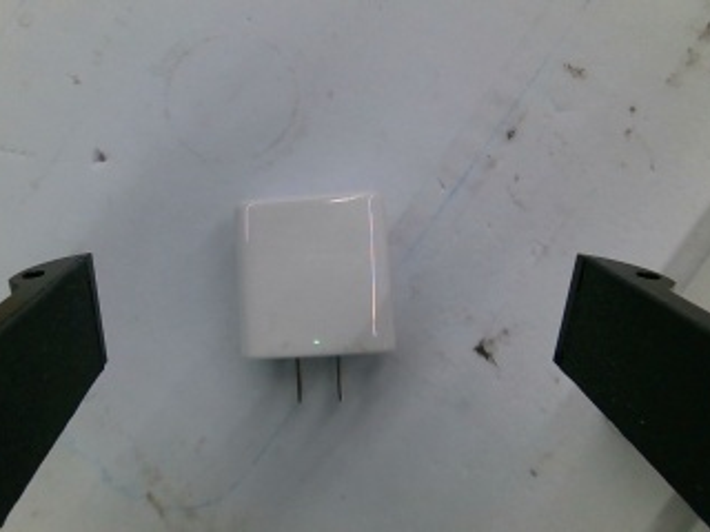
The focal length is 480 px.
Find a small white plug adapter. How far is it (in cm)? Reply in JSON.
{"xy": [316, 271], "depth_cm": 14.4}
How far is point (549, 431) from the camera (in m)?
0.160
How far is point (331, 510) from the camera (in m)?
0.164
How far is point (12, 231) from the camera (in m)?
0.183
